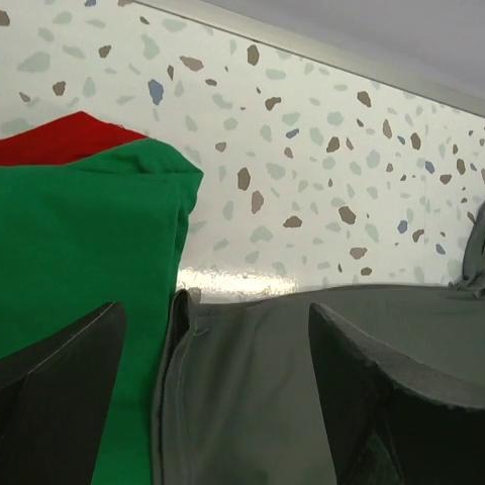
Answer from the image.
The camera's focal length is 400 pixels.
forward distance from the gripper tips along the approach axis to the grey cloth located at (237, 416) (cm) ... 2.2
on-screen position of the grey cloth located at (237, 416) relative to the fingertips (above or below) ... below
